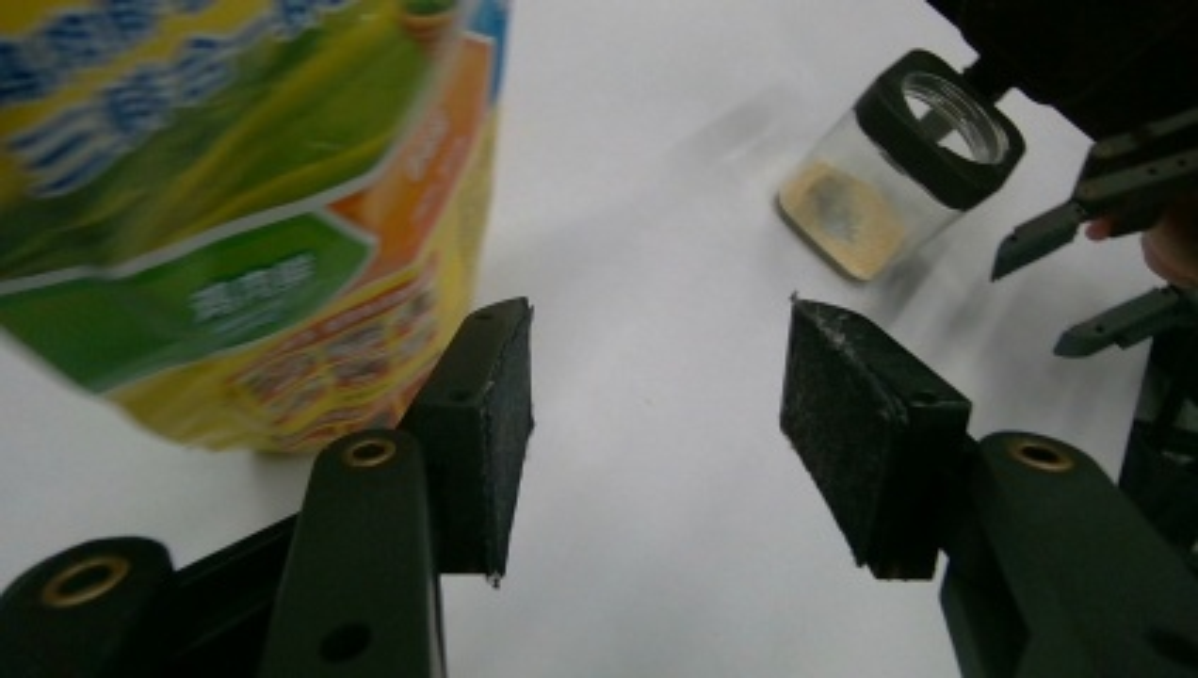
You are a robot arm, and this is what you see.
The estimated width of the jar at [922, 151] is 67 millimeters.
